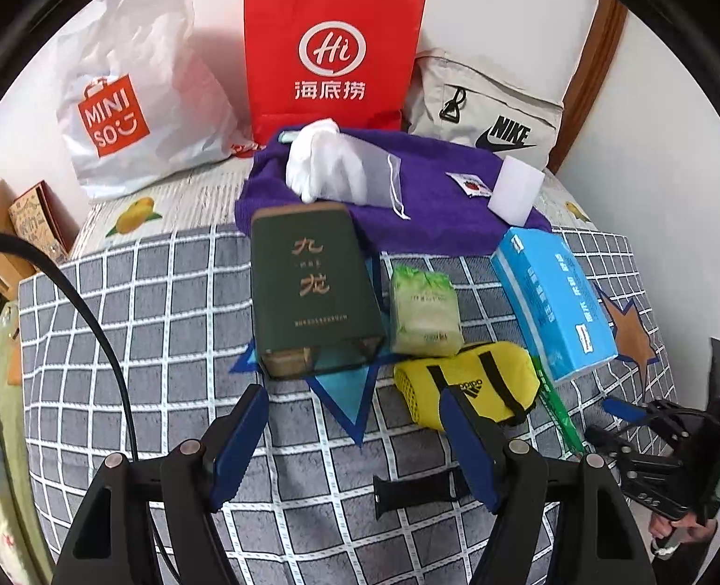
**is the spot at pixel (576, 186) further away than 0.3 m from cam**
yes

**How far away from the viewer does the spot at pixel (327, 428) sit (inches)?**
It's about 7.3 in away.

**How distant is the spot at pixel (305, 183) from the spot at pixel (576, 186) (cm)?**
Estimated: 72.3 cm.

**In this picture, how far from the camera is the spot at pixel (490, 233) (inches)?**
About 10.8 in from the camera.

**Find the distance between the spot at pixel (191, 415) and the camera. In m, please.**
Looks like 0.169 m.

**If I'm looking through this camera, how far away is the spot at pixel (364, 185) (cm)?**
Somewhere near 29.5 cm.

